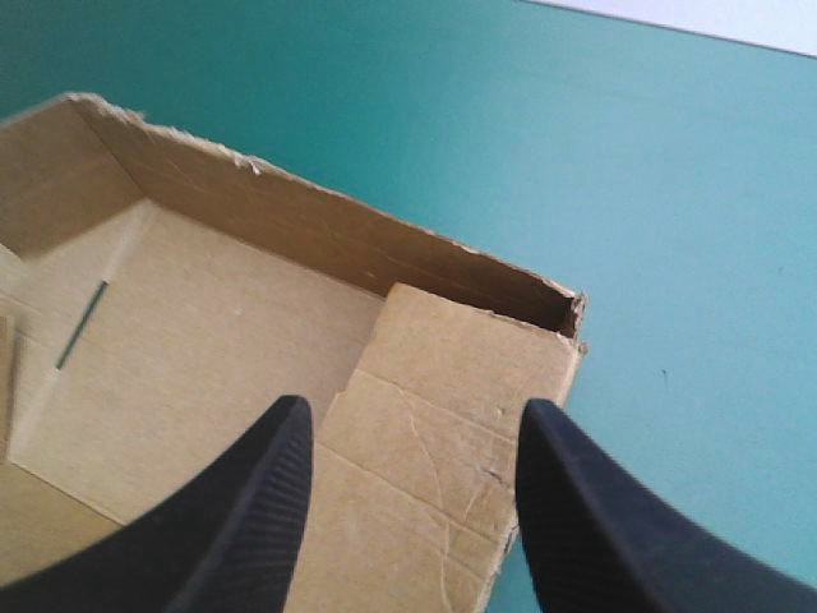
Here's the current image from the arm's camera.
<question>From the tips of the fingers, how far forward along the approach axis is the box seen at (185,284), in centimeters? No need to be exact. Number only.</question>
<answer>26</answer>
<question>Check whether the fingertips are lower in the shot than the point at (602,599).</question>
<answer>no</answer>
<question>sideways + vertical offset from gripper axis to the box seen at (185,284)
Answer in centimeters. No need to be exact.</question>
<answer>14 to the left and 7 down</answer>
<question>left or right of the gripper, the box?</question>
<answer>left</answer>
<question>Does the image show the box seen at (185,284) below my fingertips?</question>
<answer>no</answer>
